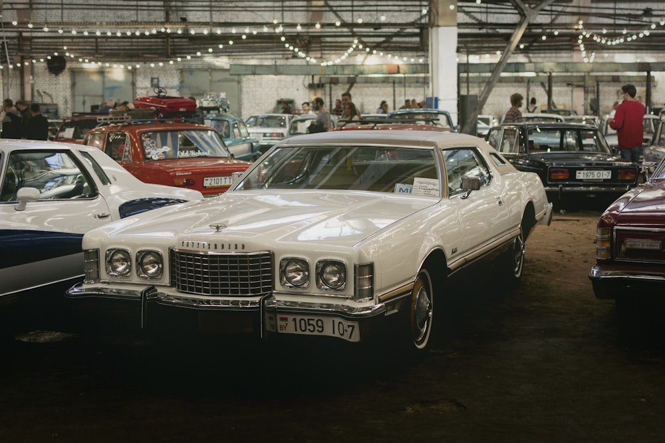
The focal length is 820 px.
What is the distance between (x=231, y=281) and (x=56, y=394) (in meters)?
1.06

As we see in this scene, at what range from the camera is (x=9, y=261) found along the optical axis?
5113 mm

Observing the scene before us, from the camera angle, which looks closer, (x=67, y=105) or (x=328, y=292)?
(x=328, y=292)

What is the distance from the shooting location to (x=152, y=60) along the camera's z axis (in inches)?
1300

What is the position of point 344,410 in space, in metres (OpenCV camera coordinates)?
(0.06, 0.91, 3.95)

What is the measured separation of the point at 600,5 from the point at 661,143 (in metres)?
25.6

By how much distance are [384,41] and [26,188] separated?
25.6m

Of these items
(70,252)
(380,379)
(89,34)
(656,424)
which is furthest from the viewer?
(89,34)

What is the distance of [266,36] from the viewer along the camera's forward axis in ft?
96.4

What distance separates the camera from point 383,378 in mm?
4430

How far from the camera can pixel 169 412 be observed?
12.8ft

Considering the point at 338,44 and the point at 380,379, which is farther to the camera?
the point at 338,44

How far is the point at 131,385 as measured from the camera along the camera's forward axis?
171 inches

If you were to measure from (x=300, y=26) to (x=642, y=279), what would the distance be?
21.8 metres

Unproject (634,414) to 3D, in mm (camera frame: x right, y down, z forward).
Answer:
(1426, 915, 3859)

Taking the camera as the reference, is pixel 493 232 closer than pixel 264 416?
No

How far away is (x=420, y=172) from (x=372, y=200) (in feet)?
1.80

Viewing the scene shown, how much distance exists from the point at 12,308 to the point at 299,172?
2391 mm

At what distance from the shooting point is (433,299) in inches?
196

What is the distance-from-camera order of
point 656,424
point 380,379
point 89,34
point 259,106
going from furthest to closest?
point 259,106 > point 89,34 > point 380,379 > point 656,424

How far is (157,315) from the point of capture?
436cm

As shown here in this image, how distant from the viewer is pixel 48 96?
35.2 metres

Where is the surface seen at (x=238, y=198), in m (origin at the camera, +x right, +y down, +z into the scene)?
(-0.63, -0.15, 5.49)
